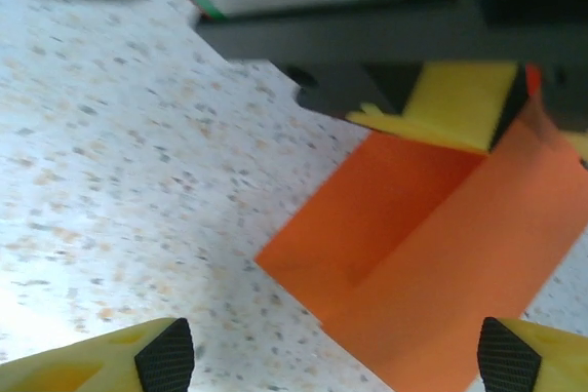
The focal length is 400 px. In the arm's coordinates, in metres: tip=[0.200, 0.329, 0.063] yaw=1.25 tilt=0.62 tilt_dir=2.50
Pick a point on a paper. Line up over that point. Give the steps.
Paper: at (441, 258)
Going straight down, the gripper lands at: (303, 304)
Error right in the image ≈ 0.054 m
Error up in the image ≈ 0.016 m
Image right, in the arm's axes = (cos(yaw), sin(yaw)) = (cos(1.25), sin(1.25)) = (0.315, 0.949)
Image up, in the arm's axes = (-sin(yaw), cos(yaw)) = (-0.949, 0.315)
Move = error right · image right + error up · image up = 0.054 · (0.315, 0.949) + 0.016 · (-0.949, 0.315) = (0.002, 0.056) m
Goal = tip + move = (0.200, 0.329) + (0.002, 0.056) = (0.202, 0.385) m
Distance to move = √(0.002² + 0.056²) = 0.056 m
Lined up before moving (within 0.02 m)? 0.056 ≥ 0.02, so no
